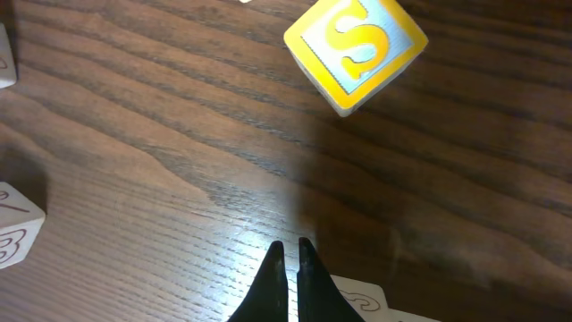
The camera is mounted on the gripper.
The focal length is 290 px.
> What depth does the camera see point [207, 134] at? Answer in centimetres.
12.4 centimetres, roughly.
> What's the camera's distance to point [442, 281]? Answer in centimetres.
It's 11.0 centimetres away.
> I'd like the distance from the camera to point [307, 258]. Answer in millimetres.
It's about 80 millimetres away.
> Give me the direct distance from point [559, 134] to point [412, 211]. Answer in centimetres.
They're about 5.6 centimetres apart.
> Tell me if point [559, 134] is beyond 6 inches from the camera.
no
